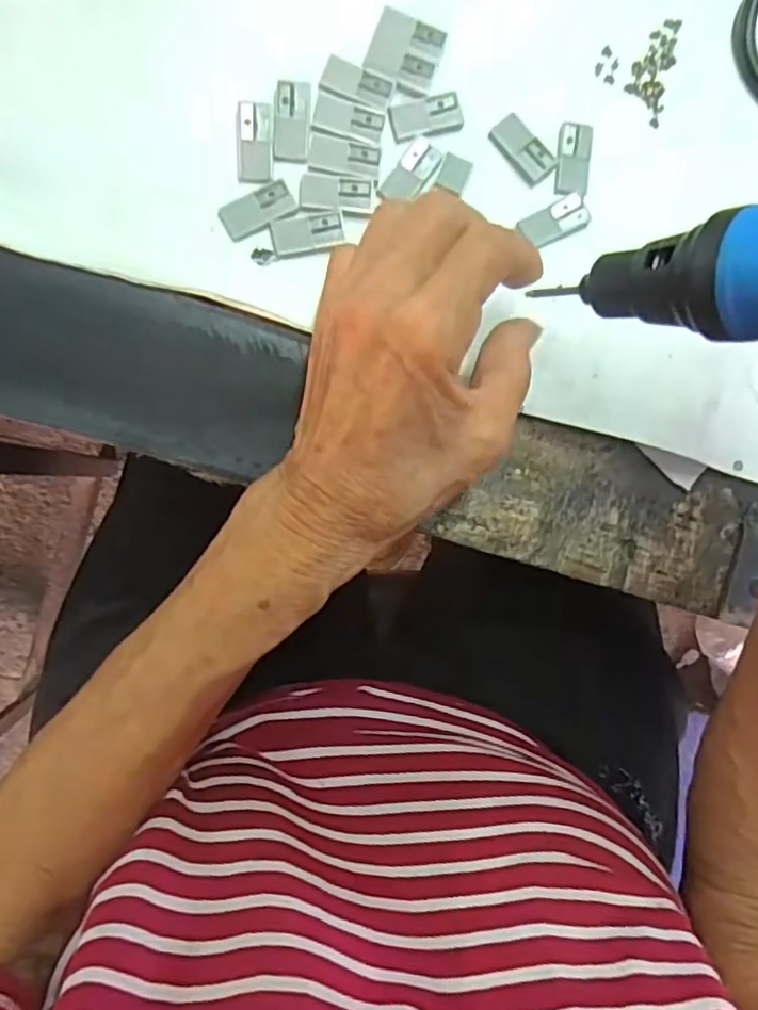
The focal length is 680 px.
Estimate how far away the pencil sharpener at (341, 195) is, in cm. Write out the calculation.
Opposite edges: (298, 189), (375, 197)
True size: about 2.9 cm
Size in the image = sqrt((375 - 298)^2 + (197 - 189)^2) = 77 px
Distance from the camera = focal length * true size / size in the image = 680 * 2.9 / 77 = 25.6 cm
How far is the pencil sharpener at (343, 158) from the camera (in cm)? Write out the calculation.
Opposite edges: (309, 150), (379, 162)
True size: about 2.7 cm
Size in the image = sqrt((379 - 309)^2 + (162 - 150)^2) = 71 px
Distance from the camera = focal length * true size / size in the image = 680 * 2.7 / 71 = 25.9 cm
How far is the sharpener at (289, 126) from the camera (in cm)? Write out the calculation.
Opposite edges: (292, 81), (290, 162)
True size: about 3.1 cm
Size in the image = sqrt((292 - 290)^2 + (162 - 81)^2) = 81 px
Distance from the camera = focal length * true size / size in the image = 680 * 3.1 / 81 = 26.0 cm
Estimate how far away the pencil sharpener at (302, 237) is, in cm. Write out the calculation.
Opposite edges: (270, 239), (342, 225)
True size: about 2.8 cm
Size in the image = sqrt((342 - 270)^2 + (239 - 225)^2) = 73 px
Distance from the camera = focal length * true size / size in the image = 680 * 2.8 / 73 = 26.1 cm
